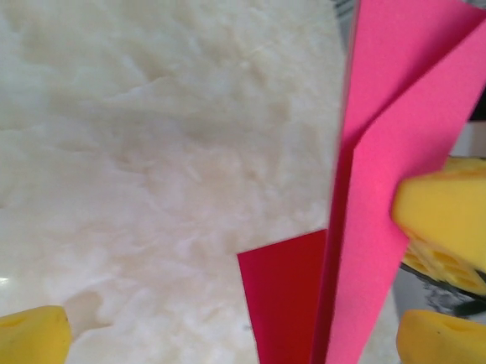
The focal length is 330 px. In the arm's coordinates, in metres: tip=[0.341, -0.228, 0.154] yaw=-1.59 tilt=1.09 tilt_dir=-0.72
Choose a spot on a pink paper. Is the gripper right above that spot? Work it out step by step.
Pink paper: pixel (410, 137)
Where the gripper would land: (33, 311)
Offset right in the picture: about 0.038 m
Offset up in the picture: about 0.060 m
Picture right, in the arm's axes = (cos(yaw), sin(yaw)) = (cos(-1.59), sin(-1.59)) = (-0.019, -1.000)
Picture up, in the arm's axes = (-sin(yaw), cos(yaw)) = (1.000, -0.019)
Move = offset right * picture right + offset up * picture up = 0.038 * (-0.019, -1.000) + 0.060 * (1.000, -0.019) = (0.059, -0.039) m
New position = tip + move = (0.341, -0.228) + (0.059, -0.039) = (0.400, -0.267) m
Length of the move = sqrt(0.059^2 + (-0.039)^2) = 0.071 m
Lined up (within 0.02 m)? 0.071 >= 0.02, so no
